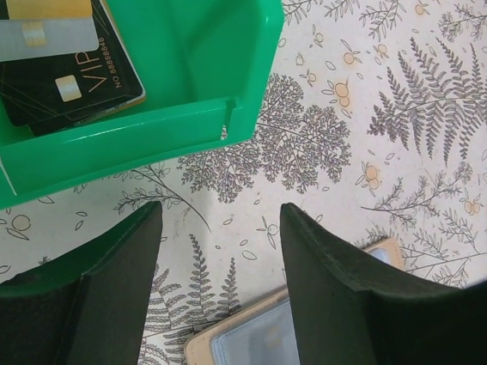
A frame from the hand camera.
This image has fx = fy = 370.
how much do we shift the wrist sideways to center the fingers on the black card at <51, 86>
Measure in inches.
left: 3.0
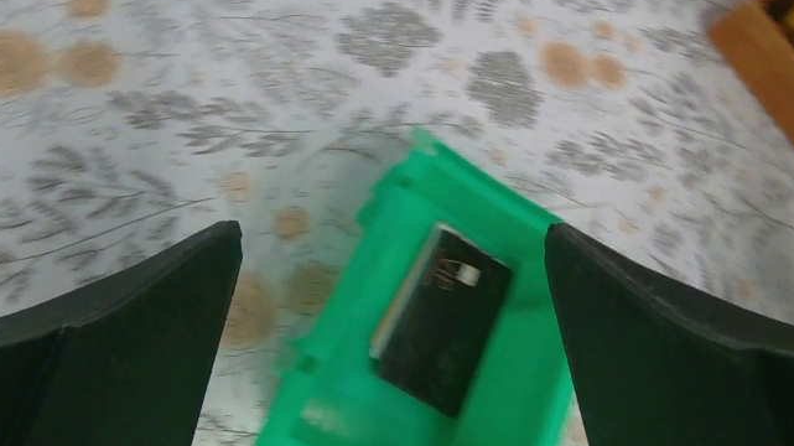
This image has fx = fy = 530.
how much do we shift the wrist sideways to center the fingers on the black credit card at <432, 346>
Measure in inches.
right: 0.8
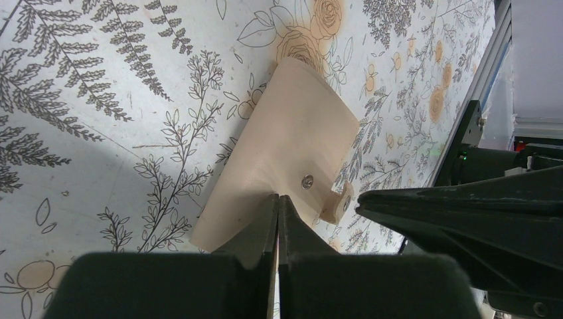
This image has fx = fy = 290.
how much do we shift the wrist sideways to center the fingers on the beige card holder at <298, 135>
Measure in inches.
right: 0.4
